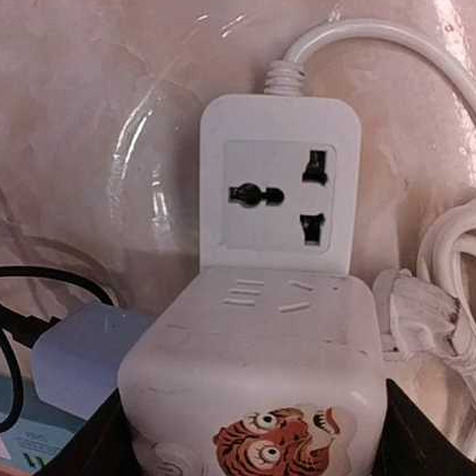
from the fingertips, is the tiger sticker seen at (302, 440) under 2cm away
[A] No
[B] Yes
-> A
